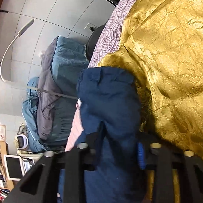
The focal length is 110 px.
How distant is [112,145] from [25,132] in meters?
2.547

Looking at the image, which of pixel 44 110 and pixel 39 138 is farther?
pixel 39 138

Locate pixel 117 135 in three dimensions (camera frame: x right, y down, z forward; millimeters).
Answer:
(14, 30, 94)

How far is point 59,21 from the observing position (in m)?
0.786

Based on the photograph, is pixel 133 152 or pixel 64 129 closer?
pixel 133 152

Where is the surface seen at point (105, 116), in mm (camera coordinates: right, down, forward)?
(4, 14, 102)

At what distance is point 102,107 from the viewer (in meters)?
0.105

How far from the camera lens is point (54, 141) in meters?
1.468

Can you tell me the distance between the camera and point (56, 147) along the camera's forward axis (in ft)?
5.243

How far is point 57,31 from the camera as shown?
876 mm

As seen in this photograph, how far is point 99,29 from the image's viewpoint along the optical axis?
764mm

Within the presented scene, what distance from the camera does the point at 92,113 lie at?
0.112m

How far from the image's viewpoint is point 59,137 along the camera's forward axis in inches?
53.97

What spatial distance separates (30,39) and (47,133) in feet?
3.360

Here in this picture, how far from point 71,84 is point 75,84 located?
0.028m

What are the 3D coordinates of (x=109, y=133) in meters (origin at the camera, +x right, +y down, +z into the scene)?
(0.007, 0.028, 0.098)

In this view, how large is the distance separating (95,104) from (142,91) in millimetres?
52

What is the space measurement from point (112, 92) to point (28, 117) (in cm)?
174.5

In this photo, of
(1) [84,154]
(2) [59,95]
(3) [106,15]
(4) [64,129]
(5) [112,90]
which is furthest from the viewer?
(4) [64,129]

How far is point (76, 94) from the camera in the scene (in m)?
0.738

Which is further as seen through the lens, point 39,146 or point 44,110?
point 39,146

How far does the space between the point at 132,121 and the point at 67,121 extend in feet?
3.096

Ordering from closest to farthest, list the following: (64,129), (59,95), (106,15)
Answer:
(59,95) < (106,15) < (64,129)
